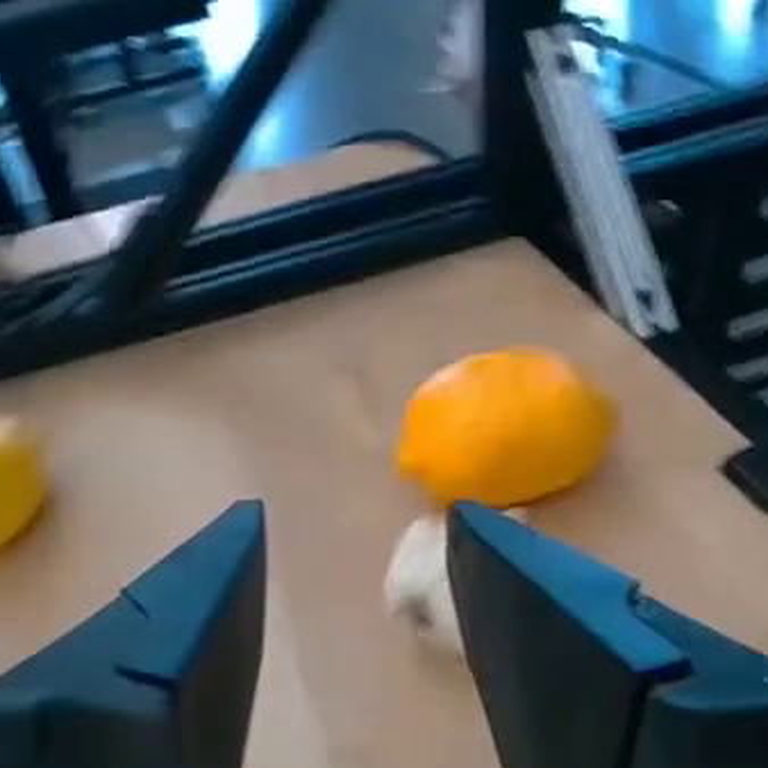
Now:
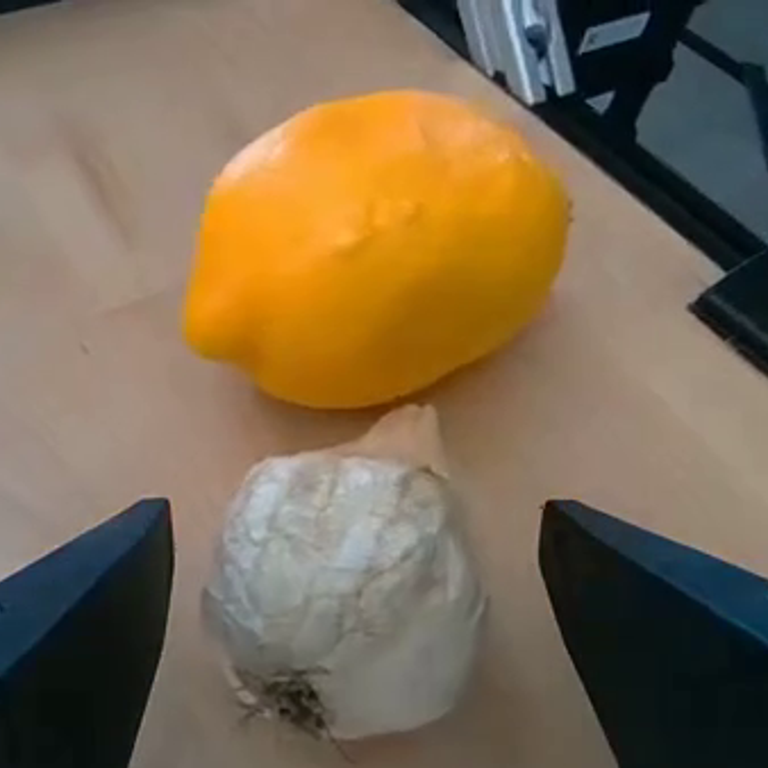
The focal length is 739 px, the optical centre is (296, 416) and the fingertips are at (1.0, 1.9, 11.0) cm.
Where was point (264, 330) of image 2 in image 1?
[429, 464]
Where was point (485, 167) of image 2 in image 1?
[546, 387]
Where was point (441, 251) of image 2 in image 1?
[518, 428]
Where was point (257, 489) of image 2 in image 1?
[411, 529]
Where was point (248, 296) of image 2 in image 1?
[422, 447]
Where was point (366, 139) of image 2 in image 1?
[486, 375]
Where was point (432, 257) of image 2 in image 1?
[513, 431]
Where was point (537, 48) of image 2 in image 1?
[647, 303]
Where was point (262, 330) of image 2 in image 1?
[428, 464]
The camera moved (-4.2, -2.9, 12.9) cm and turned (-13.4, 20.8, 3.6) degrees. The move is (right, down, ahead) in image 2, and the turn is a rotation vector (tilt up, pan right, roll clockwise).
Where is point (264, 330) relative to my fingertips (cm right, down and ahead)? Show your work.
Same point in image 1: (429, 464)
Lens distortion: small
With the camera's turn undone = (429, 464) rotated by (13.4, -20.8, -3.6) degrees = (154, 288)
Shift in x = 154 − 264 = -110 px
Pixels from centre = 154 − 296 = -142 px
Depth = (focal length × move right − pixels from centre × move ahead) / shift = (739 × (-4.2) − (-142) × 12.9) / (-110) = (-3103.8 − (-1831.8)) / (-110) = -1272 / (-110) = 11.6 cm
Right of the camera = (x − centre x) × depth / focal length = (264 − 296) × 11.6 / 739 = -0.5 cm
Down from the camera = (y − centre y) × depth / focal length = (330 − 416) × 11.6 / 739 = -1.3 cm
Offset = (right, down, depth) − fingertips = (-0.5, -1.3, 11.6) − (1.0, 1.9, 11.0) = (-1.5, -3.2, 0.6) cm
Is that point where the fingertips would close? no
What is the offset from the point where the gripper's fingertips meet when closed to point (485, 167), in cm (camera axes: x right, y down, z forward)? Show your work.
Same point in image 1: (546, 387)
Lens distortion: small
With the camera's turn undone = (546, 387) rotated by (13.4, -20.8, -3.6) degrees = (264, 206)
Shift in x = 264 − 485 = -221 px
Pixels from centre = 264 − 296 = -32 px
Depth = (focal length × move right − pixels from centre × move ahead) / shift = (739 × (-4.2) − (-32) × 12.9) / (-221) = (-3103.8 − (-412.8)) / (-221) = -2691 / (-221) = 12.2 cm
Right of the camera = (x − centre x) × depth / focal length = (485 − 296) × 12.2 / 739 = 3.1 cm
Down from the camera = (y − centre y) × depth / focal length = (167 − 416) × 12.2 / 739 = -4.1 cm
Offset = (right, down, depth) − fingertips = (3.1, -4.1, 12.2) − (1.0, 1.9, 11.0) = (2.1, -6.0, 1.2) cm
Is that point where the fingertips would close? no
